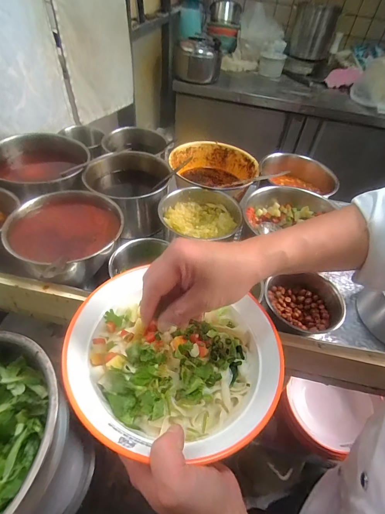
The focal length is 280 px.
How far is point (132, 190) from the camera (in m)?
0.546
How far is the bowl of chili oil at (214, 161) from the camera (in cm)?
66.9
